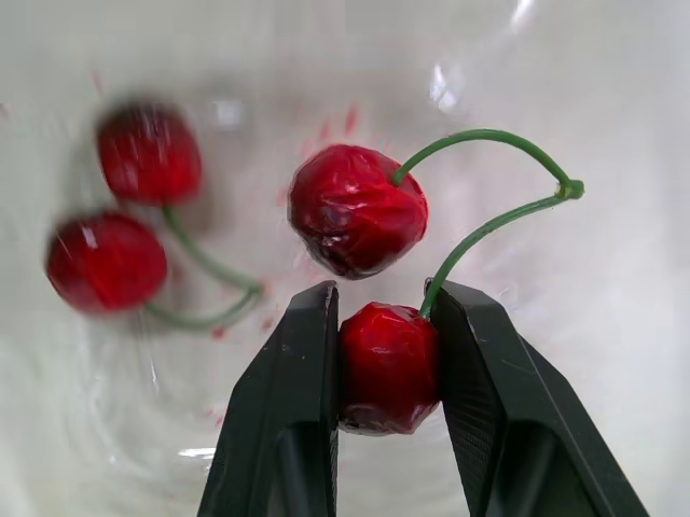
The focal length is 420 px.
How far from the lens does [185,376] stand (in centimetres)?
14.0

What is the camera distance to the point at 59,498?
135 millimetres

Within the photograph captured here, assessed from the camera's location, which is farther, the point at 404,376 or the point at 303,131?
the point at 303,131

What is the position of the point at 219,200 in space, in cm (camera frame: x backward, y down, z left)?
(-13.8, -1.9, 4.2)

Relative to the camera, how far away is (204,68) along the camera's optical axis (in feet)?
0.441

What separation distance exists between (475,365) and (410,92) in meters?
0.104

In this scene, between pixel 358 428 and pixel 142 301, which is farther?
pixel 142 301

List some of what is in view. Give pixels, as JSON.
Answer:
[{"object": "arched green stem", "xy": [490, 137]}]

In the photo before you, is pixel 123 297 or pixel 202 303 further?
pixel 202 303

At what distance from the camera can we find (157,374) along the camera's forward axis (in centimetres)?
13.8

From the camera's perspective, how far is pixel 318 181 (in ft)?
0.274

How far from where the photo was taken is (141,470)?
0.456 feet

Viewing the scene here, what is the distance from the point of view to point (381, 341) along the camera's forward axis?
0.079m

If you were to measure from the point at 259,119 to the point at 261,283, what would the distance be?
0.054 m

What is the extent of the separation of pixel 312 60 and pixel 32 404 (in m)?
0.142

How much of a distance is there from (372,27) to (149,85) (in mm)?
74

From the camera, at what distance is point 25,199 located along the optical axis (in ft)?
0.425

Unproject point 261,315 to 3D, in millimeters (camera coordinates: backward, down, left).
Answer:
(-142, 18, 29)
